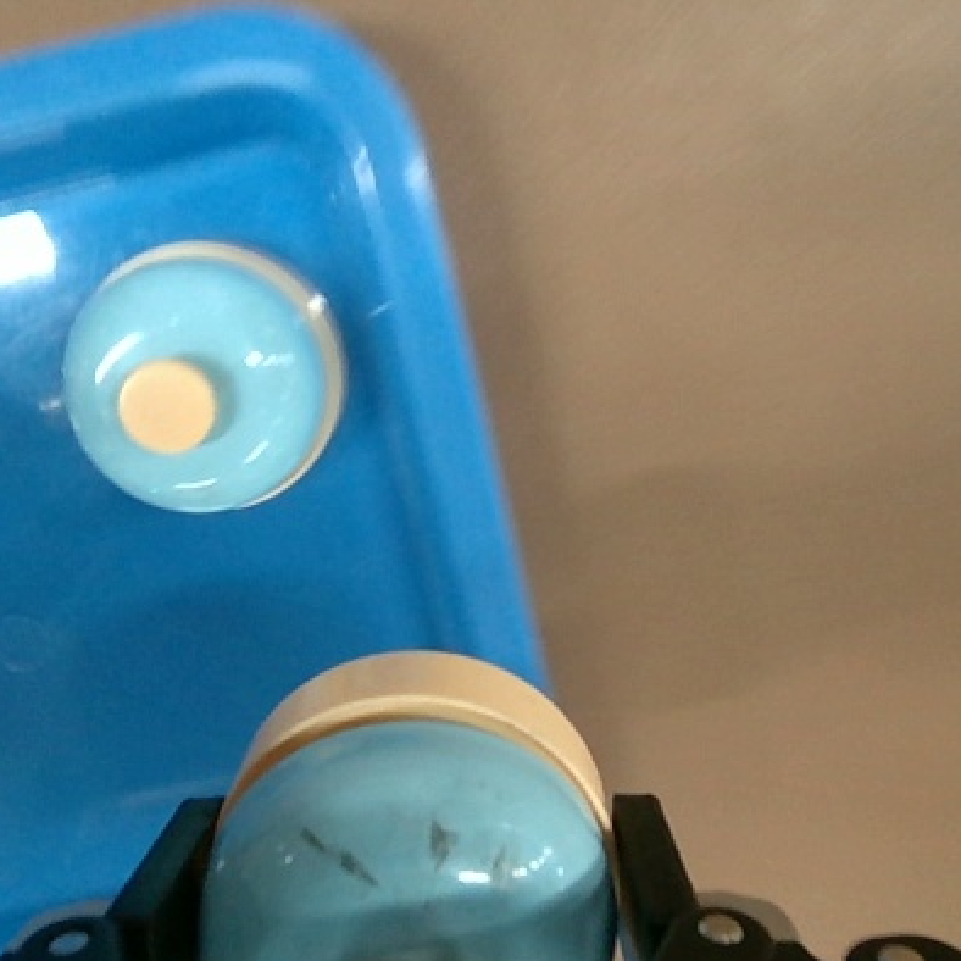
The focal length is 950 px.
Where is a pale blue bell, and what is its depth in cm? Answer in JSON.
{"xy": [418, 845], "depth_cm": 11.8}
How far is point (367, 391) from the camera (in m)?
0.235
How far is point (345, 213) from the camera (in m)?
0.212
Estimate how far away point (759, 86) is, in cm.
21.7
